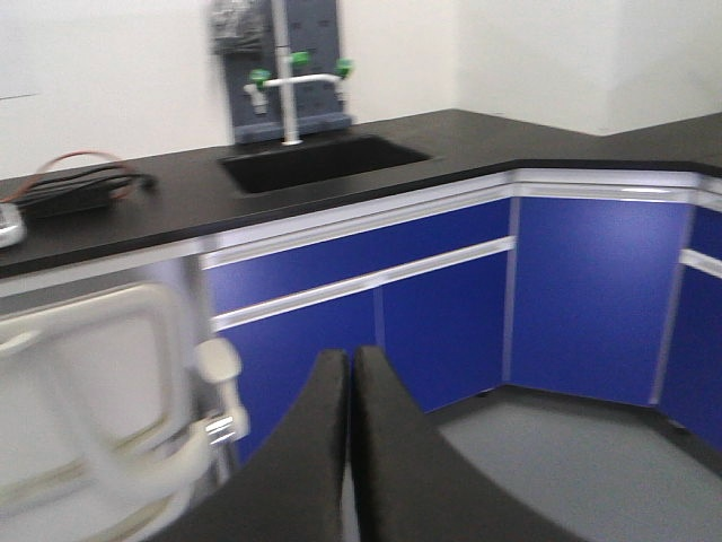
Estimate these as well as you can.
Q: Is the separation between the surface at column 498, row 119 and the camera under 90cm? Answer in JSON.
A: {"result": false}
Q: Say the depth of the surface at column 549, row 508. I need it in cm. Answer in JSON.
A: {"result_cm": 130}
Q: how far is the surface at column 64, row 255 from the surface at column 565, row 420 in real life
I need it in cm. Answer in JSON.
A: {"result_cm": 133}
Q: For the log: distance between the surface at column 652, row 201 and the surface at column 32, row 297? I need it in cm. Answer in JSON.
A: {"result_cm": 129}
Q: please estimate depth for the surface at column 32, row 297
I need it in cm. Answer in JSON.
A: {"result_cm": 99}
Q: Tell me the distance between the camera and the surface at column 64, row 255. I need it in cm. Answer in JSON.
A: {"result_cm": 98}
Q: Any idea how far the surface at column 363, row 329 is from the surface at column 549, row 508? I need it in cm. Answer in JSON.
A: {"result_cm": 59}
